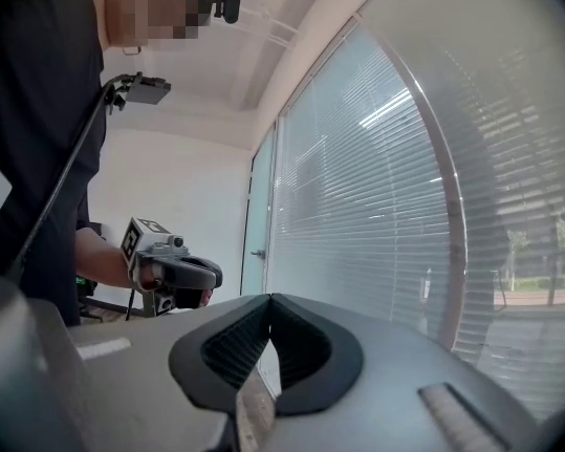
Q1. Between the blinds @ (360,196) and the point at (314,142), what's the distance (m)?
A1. It comes to 0.461 m.

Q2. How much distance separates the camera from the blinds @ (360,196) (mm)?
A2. Maybe 534 mm.

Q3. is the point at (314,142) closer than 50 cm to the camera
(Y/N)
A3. N.

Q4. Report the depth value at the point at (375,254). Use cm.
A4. The point at (375,254) sits about 45.9 cm away.

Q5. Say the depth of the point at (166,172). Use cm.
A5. Approximately 167.5 cm.

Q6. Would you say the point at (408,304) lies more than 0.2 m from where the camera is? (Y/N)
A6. Y.

